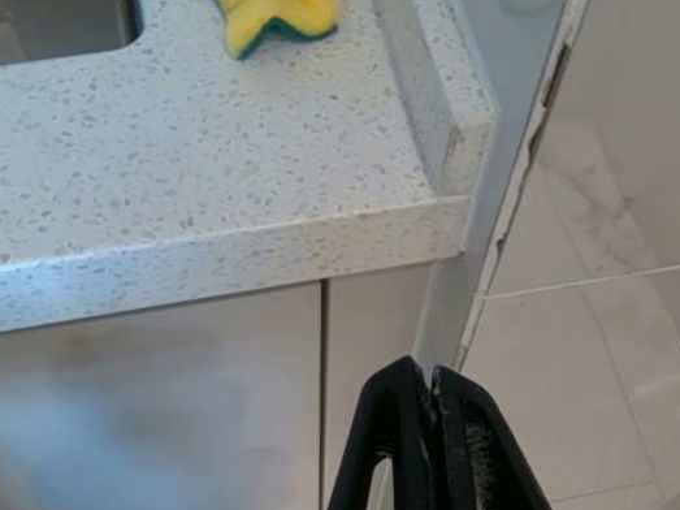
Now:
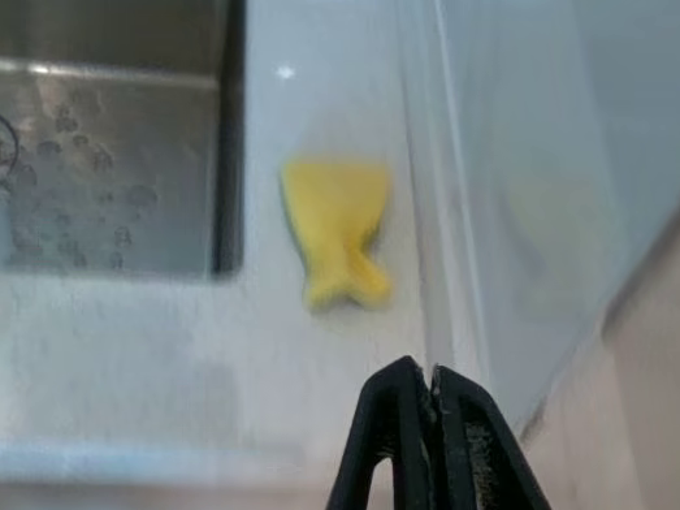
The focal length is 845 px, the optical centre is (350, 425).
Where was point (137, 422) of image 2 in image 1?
[36, 229]
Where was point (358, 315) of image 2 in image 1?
[298, 48]
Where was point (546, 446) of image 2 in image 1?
[583, 120]
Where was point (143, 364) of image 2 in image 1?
[33, 159]
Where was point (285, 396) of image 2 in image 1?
[225, 163]
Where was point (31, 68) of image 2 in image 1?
out of view
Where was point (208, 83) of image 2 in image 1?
out of view
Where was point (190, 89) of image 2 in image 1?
out of view
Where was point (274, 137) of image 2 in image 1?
out of view
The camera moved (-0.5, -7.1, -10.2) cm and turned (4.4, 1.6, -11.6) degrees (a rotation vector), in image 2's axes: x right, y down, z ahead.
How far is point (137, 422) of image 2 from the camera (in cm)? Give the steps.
Match in image 1: (36, 229)
Lens distortion: small
Corrected for the turn = (36, 229) rotated by (-4.4, -1.6, 11.6) degrees = (54, 234)
Disparity in y = 234 - 422 = -188 px
Pixels from centre = 234 - 425 = -191 px
Depth = (focal length * move down - pixels from centre * move ahead) / disparity = (845 * (-7.1) - (-191) * (-10.2)) / (-188) = (-5999.5 - 1948.2) / (-188) = -7947.7 / (-188) = 42.3 cm
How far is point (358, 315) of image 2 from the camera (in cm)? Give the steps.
Match in image 1: (298, 48)
Lens distortion: small
Corrected for the turn = (298, 48) rotated by (-4.4, -1.6, 11.6) degrees = (345, 118)
Disparity in y = 118 - 315 = -197 px
Pixels from centre = 118 - 425 = -307 px
Depth = (focal length * move down - pixels from centre * move ahead) / disparity = (845 * (-7.1) - (-307) * (-10.2)) / (-197) = (-5999.5 - 3131.4) / (-197) = -9130.9 / (-197) = 46.3 cm
